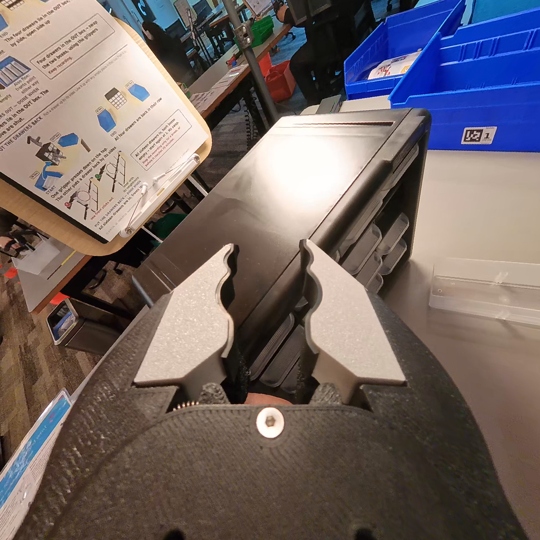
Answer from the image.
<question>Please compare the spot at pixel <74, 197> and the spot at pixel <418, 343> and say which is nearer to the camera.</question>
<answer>The spot at pixel <418, 343>.</answer>
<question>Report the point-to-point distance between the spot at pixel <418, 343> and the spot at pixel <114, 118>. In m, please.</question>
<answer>0.500m.</answer>
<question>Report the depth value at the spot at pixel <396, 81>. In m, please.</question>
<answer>0.597m.</answer>
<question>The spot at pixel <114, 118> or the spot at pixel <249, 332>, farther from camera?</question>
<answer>The spot at pixel <114, 118>.</answer>
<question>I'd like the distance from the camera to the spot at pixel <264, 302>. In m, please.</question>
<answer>0.145m.</answer>
